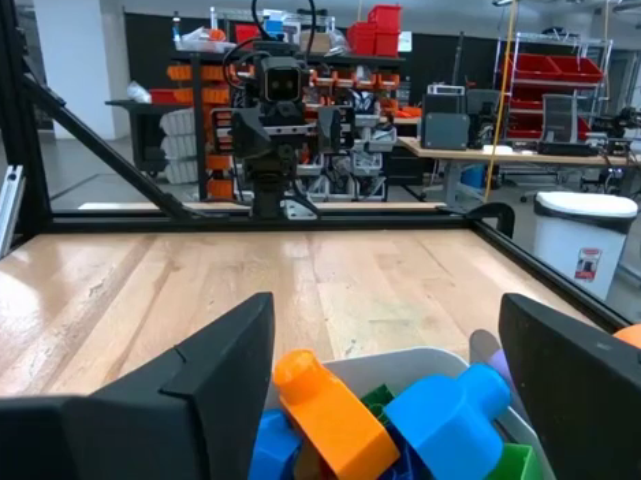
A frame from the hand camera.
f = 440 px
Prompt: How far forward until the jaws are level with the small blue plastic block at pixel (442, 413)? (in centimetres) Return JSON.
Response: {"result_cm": 6.7}

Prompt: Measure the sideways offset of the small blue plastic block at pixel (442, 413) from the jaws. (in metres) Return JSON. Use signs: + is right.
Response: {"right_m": 0.033}

